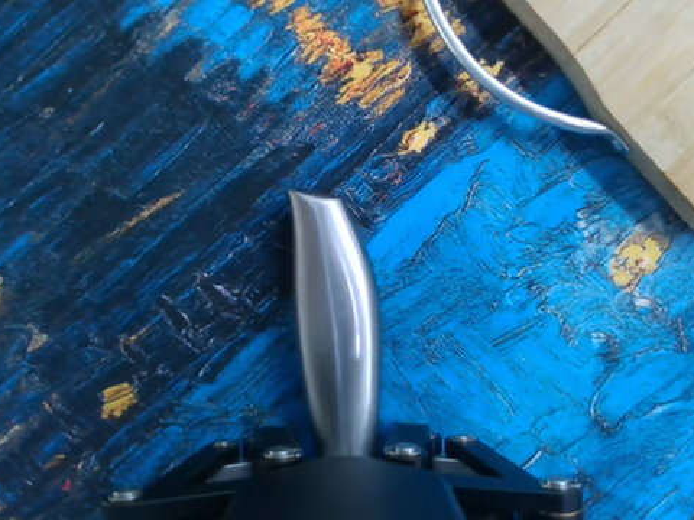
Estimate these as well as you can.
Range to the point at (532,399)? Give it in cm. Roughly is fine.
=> Approximately 26 cm.
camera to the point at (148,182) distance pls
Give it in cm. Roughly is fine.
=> Close to 26 cm.
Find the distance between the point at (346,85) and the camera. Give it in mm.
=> I'd estimate 258 mm.
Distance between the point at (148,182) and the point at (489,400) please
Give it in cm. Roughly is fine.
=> Estimated: 16 cm.
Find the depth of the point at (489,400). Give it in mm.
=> Close to 261 mm.
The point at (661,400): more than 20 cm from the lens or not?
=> Yes.
